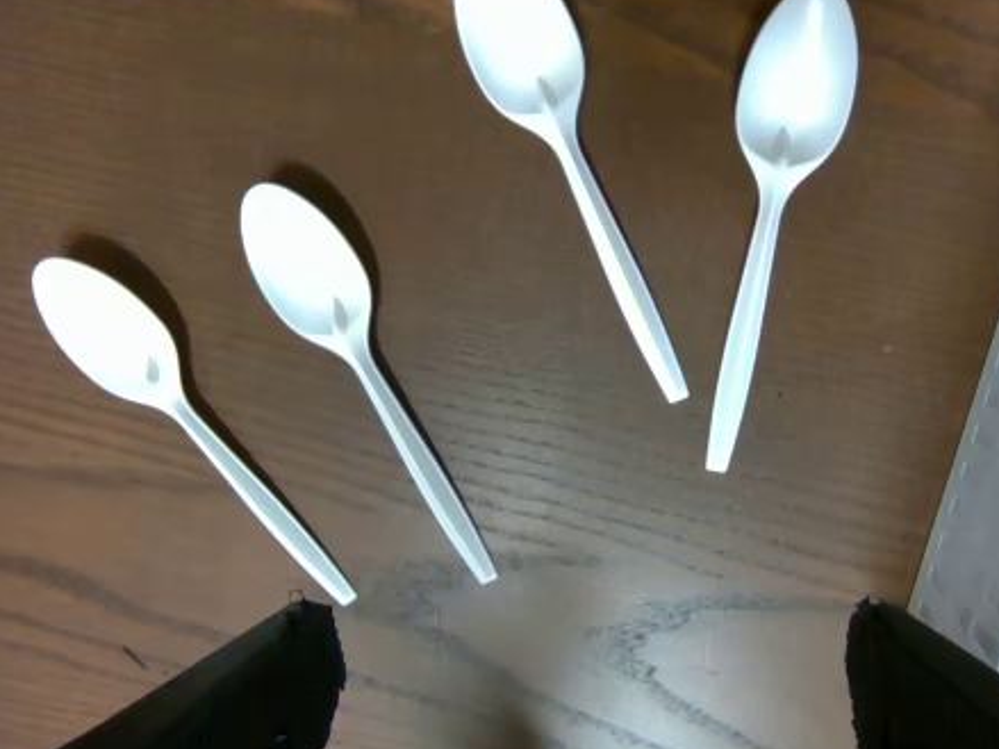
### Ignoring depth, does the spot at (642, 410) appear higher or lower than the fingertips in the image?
Higher.

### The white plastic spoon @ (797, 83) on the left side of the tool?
No.

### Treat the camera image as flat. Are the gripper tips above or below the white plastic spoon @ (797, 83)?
Below.

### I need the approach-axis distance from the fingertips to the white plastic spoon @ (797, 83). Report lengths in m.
0.188 m.

